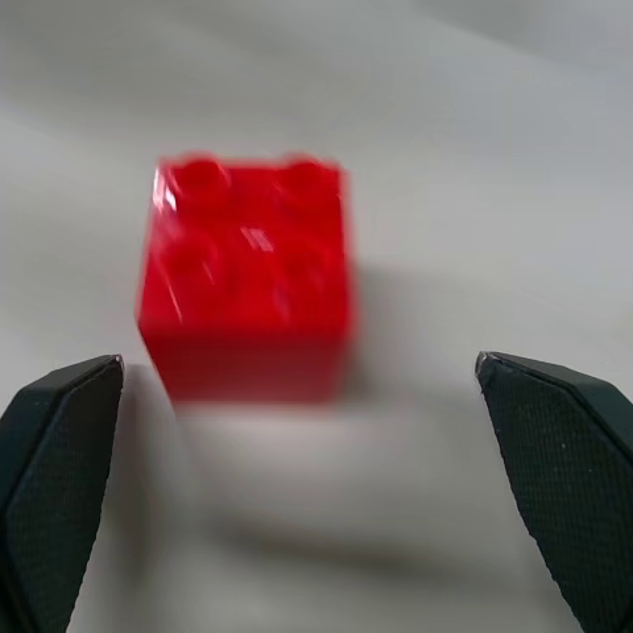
The red cube is roughly 1.2 inches across.
